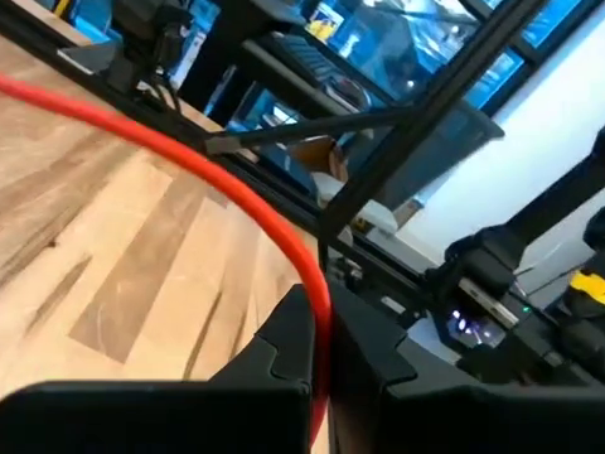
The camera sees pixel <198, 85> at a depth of 96 cm.
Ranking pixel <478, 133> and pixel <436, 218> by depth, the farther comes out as pixel <436, 218>.
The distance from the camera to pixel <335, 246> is 65 cm.
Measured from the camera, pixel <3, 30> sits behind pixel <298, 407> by 46 cm.
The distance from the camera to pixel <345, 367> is 8 cm.
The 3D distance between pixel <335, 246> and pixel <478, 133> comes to 70 cm.
